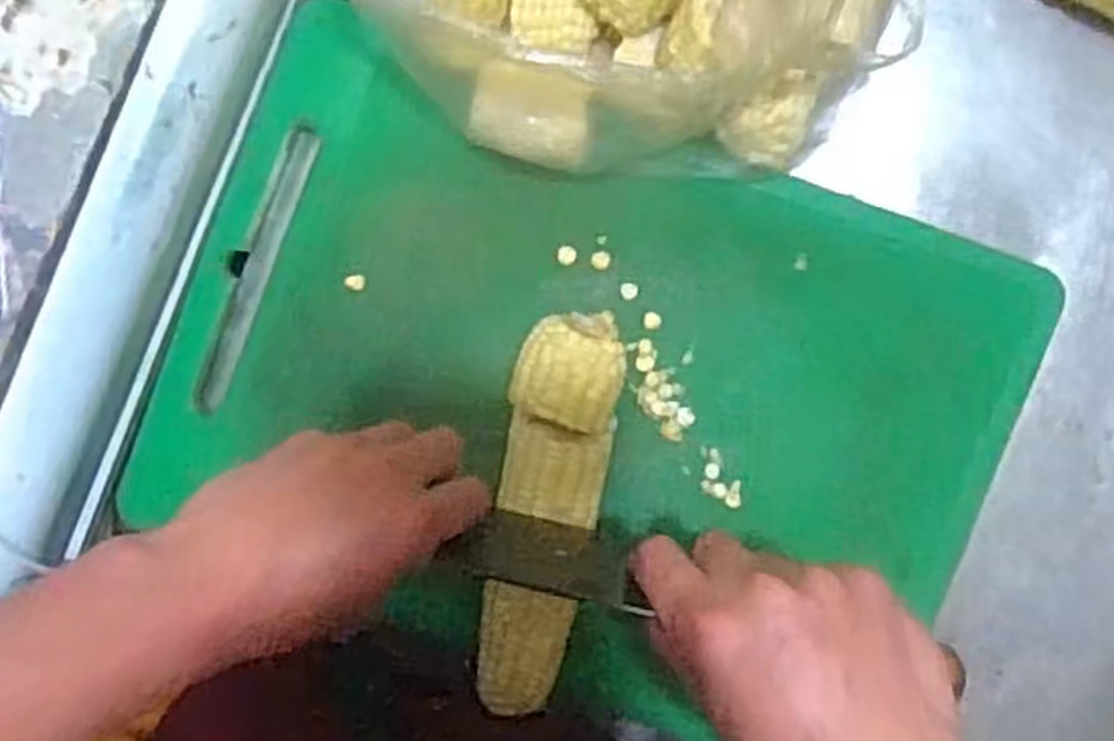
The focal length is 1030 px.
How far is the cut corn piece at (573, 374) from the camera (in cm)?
56.1
